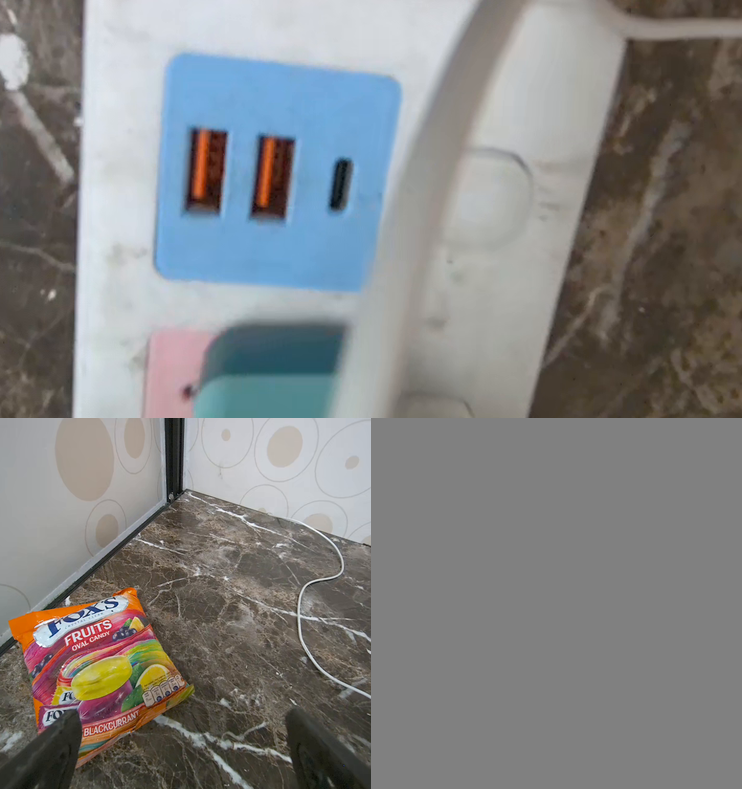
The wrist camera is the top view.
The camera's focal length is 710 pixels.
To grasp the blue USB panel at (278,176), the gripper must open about 3 centimeters.
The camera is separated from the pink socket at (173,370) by 11 centimeters.
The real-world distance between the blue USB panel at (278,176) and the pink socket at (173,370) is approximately 3 centimeters.
